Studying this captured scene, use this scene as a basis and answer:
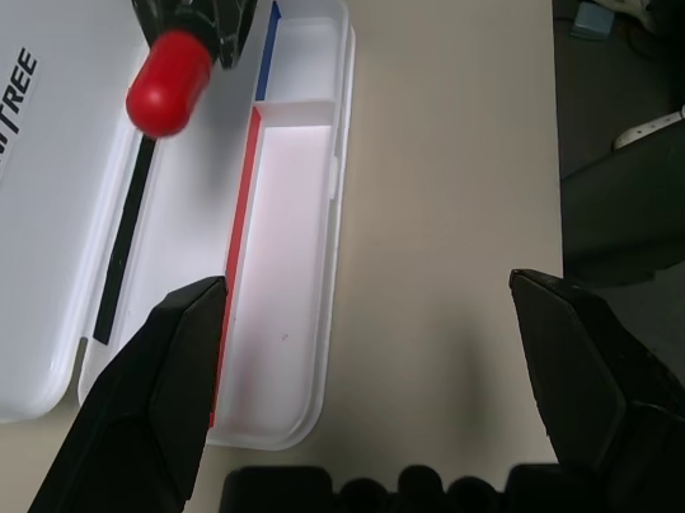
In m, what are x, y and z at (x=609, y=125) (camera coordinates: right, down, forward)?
(0.548, -0.270, 1.041)

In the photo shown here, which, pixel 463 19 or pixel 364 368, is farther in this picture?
pixel 463 19

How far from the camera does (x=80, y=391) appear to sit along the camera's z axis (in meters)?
0.18

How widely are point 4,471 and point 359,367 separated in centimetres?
13.6

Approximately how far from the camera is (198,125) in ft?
0.74

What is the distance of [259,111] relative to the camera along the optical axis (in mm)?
219

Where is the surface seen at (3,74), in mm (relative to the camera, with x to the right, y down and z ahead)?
(-118, -63, 171)

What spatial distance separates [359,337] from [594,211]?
0.898 feet

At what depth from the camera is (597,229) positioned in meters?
0.37

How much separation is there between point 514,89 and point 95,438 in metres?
0.21

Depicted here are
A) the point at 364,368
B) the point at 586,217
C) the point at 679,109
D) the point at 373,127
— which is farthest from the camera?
the point at 679,109

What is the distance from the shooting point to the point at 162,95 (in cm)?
10.1

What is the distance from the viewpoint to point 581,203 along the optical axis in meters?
0.39

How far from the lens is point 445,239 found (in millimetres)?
194

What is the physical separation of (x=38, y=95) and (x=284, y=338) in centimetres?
12.7

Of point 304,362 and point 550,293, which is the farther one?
point 304,362

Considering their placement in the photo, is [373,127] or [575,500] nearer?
[575,500]

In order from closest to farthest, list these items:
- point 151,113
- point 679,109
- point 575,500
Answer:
point 575,500, point 151,113, point 679,109

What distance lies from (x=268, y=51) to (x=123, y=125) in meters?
0.07

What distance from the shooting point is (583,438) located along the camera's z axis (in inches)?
3.42

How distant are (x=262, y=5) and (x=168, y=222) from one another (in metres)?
0.12

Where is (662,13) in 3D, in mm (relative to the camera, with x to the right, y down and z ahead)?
(622, -472, 994)

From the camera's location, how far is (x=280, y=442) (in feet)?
0.56
